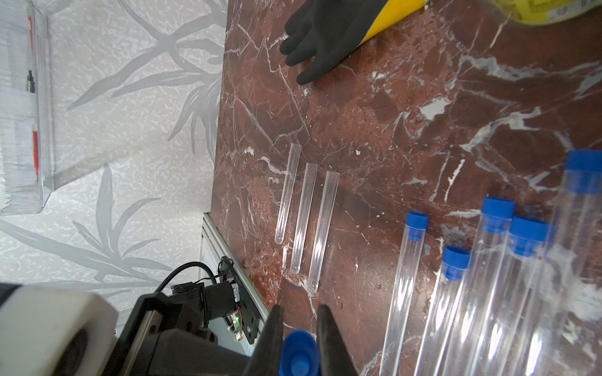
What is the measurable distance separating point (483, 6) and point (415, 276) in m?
0.191

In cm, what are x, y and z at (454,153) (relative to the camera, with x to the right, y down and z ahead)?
(11.6, -2.5, 16.9)

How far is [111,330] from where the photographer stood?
83mm

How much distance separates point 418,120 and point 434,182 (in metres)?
0.050

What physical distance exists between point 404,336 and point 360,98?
217 mm

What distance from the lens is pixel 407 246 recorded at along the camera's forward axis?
187 millimetres

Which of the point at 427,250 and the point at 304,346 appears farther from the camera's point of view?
the point at 427,250

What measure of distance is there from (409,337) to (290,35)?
0.342m

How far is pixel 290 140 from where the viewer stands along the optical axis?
335 millimetres

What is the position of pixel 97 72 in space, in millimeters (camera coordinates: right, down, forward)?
(-451, -239, 484)

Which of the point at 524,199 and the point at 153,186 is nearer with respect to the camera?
the point at 524,199

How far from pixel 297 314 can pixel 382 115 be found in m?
0.277

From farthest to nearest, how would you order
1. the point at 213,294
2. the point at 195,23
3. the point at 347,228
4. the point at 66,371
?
the point at 195,23 > the point at 213,294 > the point at 347,228 > the point at 66,371

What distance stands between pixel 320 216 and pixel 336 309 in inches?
4.07

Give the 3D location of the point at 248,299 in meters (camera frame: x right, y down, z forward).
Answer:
(-0.104, 0.205, 0.437)

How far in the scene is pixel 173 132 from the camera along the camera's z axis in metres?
0.603

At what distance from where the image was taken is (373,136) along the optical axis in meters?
0.223

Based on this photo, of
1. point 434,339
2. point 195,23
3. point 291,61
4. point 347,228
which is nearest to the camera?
point 434,339

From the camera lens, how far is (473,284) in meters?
0.158

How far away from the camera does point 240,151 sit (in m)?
0.486

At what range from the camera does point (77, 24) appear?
447 mm

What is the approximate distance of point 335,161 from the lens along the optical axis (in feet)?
0.867

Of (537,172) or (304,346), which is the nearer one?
(304,346)
